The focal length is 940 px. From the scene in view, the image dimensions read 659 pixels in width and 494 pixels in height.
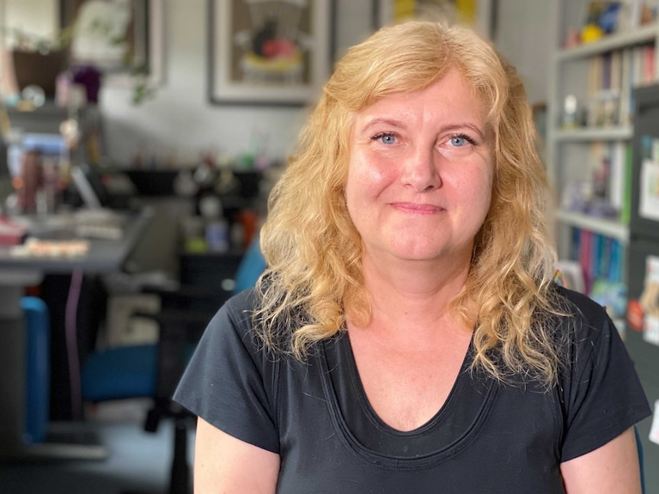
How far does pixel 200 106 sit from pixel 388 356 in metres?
4.72

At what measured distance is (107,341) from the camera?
5103 mm

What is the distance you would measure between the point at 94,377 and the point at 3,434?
3.19ft

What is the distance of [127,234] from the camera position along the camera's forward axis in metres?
3.46

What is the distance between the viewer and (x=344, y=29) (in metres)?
5.85

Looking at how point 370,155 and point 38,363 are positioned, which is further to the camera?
point 38,363

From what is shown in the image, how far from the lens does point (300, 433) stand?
1.25 m

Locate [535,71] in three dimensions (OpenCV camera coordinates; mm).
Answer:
(1149, -977, 5233)

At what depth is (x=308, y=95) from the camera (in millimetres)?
5907

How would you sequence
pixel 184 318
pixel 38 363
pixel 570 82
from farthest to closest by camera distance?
1. pixel 570 82
2. pixel 38 363
3. pixel 184 318

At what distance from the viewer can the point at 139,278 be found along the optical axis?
5031 mm

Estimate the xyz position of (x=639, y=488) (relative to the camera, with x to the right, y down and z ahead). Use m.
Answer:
(0.43, 0.33, 1.29)

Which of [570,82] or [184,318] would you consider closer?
[184,318]

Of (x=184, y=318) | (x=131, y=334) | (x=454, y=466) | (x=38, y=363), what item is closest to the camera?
(x=454, y=466)

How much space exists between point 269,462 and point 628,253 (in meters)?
1.86

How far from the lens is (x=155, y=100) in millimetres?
5798

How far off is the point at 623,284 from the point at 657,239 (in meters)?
0.83

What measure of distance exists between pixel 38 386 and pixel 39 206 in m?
0.85

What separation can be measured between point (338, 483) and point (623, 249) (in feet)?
8.91

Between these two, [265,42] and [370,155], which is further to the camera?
[265,42]

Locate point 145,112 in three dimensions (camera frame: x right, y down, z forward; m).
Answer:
(-1.13, -0.83, 5.80)

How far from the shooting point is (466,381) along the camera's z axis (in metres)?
1.28

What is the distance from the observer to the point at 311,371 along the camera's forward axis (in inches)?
50.5
